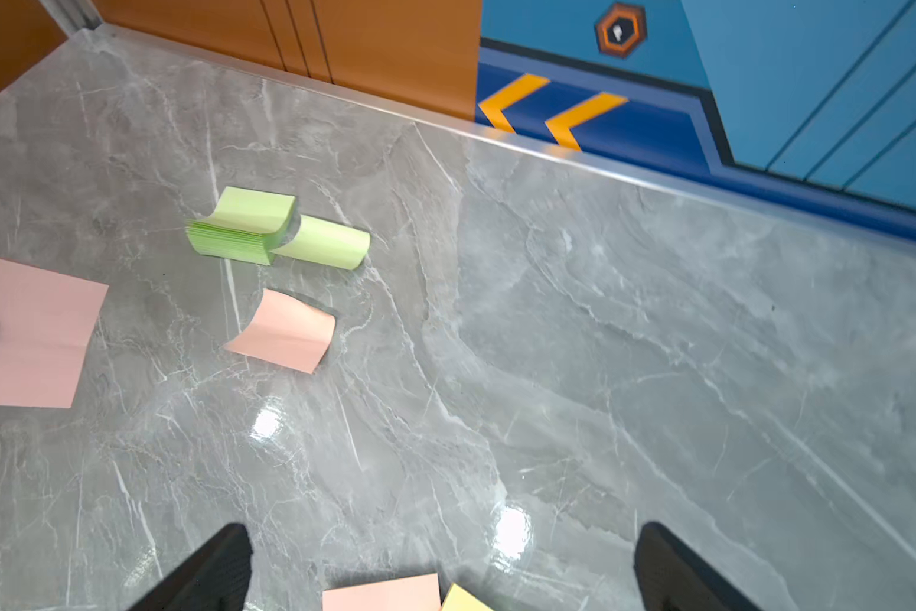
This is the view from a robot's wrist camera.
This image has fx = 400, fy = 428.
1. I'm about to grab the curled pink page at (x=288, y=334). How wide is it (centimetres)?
7.5 centimetres
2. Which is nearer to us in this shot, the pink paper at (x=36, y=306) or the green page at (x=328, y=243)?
the pink paper
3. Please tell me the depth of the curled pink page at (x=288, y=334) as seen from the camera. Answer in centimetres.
35.5 centimetres
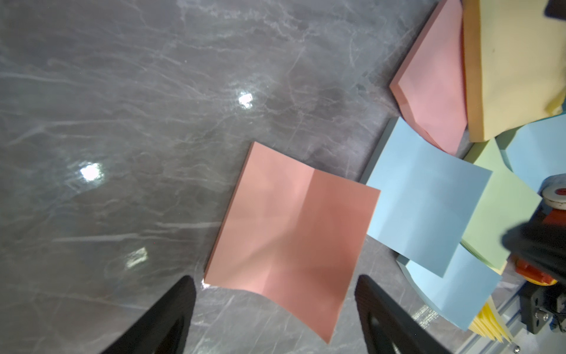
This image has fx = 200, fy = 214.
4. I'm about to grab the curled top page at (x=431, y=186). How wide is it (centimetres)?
7.7 centimetres
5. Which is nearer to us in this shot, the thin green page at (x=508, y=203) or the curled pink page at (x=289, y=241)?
the curled pink page
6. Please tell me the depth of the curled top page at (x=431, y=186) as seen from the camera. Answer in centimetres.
14.3 centimetres
